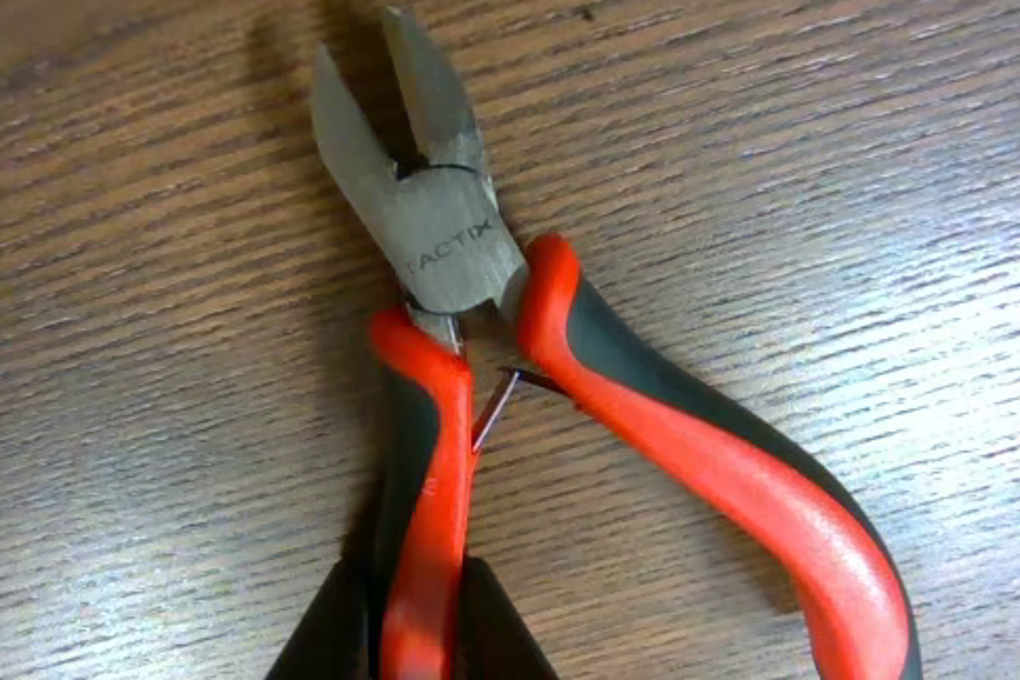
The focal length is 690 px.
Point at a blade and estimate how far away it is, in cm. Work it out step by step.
Location: (442, 118)
Endpoints: (411, 17), (454, 162)
Span in pixels = sqrt((454 - 411)**2 + (162 - 17)**2) = 151 px
Real span ~ 1.5 cm
Distance from the camera = focal length * real span / span in pixels = 690 * 1.5 / 151 = 6.9 cm
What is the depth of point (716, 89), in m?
0.08
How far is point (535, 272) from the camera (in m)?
0.08
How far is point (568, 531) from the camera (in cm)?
9.6
